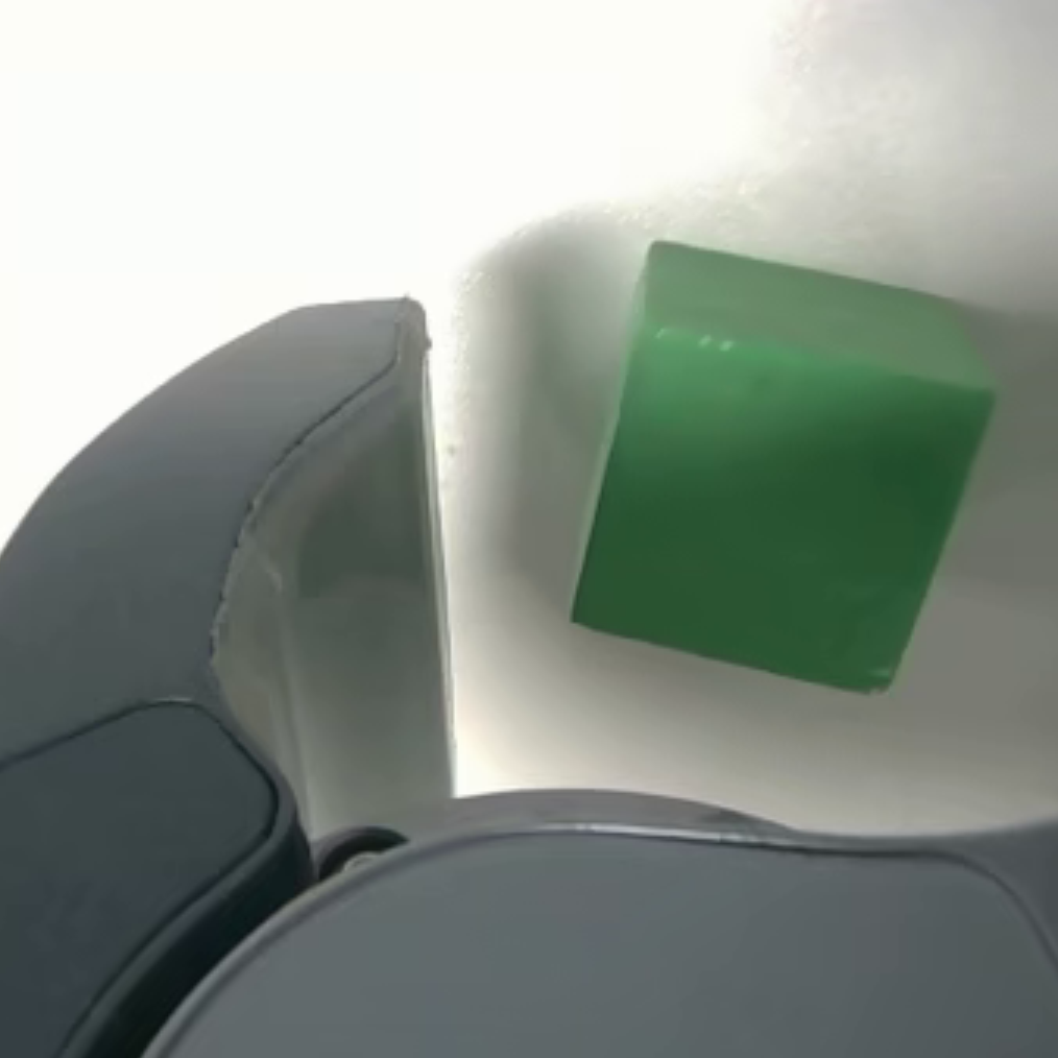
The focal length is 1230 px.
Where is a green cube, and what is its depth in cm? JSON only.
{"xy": [806, 408], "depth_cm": 13.1}
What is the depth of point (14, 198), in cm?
18.7
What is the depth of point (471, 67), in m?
0.164
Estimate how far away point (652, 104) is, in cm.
16.1
